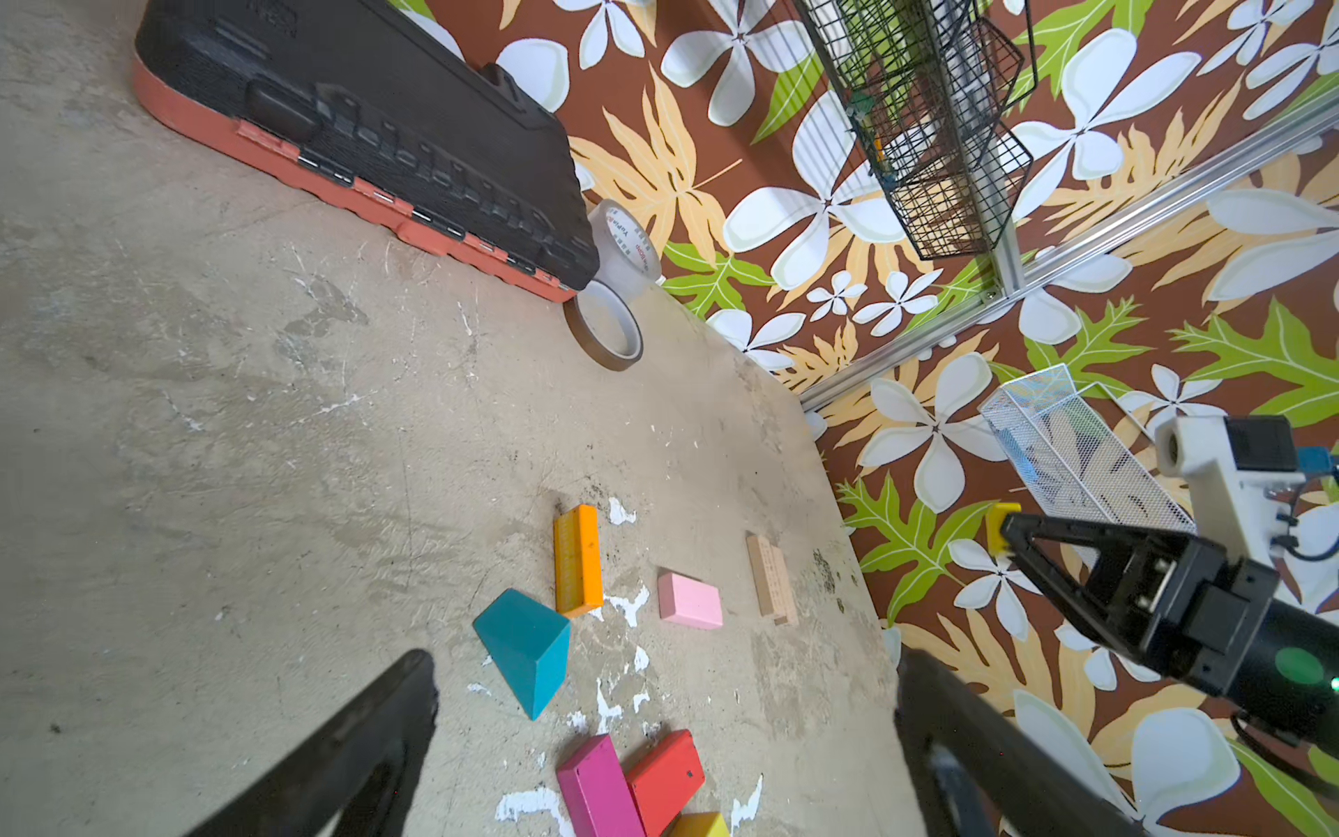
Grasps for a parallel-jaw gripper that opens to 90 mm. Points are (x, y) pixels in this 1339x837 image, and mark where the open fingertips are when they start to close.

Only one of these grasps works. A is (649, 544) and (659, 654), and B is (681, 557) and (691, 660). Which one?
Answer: B

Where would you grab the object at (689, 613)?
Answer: [[682, 572], [689, 641]]

